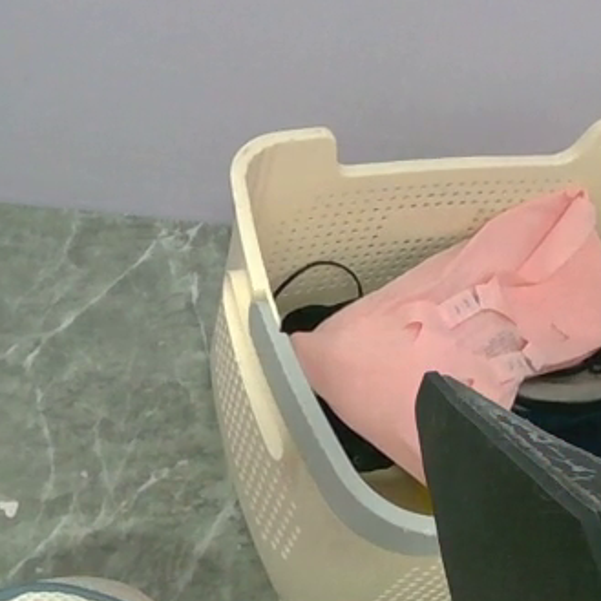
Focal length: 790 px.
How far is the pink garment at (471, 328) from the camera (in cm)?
58.9
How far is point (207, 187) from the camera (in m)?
0.677
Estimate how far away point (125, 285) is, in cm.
64.2
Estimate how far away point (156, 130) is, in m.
0.631
